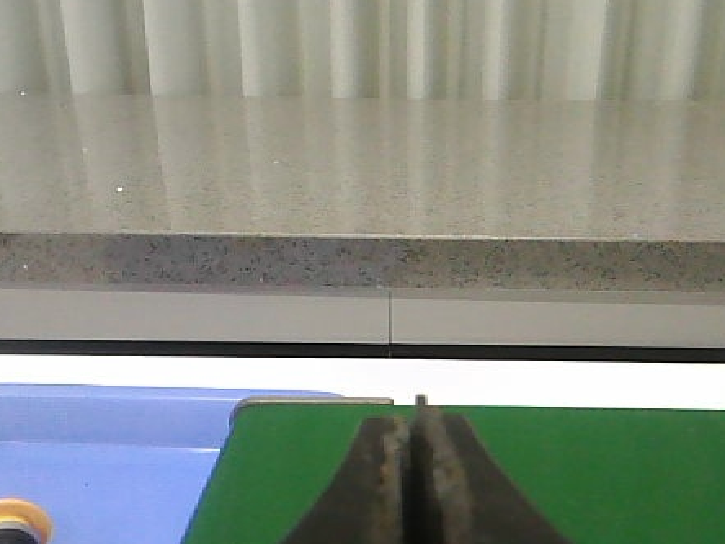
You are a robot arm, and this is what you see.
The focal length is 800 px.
Check whether the distance from the camera to the blue tray @ [115, 420] is below 1000 millimetres.

Yes

Can you tell me which is farther away, pixel [346, 347] or pixel [123, 523]?

Pixel [346, 347]

Say the depth of pixel [247, 17].

1052 millimetres

how far is the blue tray @ [115, 420] from pixel [346, 347] in real life

182 millimetres

How far back from the lens is pixel [515, 414]?

386 millimetres

Tell me the distance from the viewpoint to pixel [319, 283].

579 millimetres

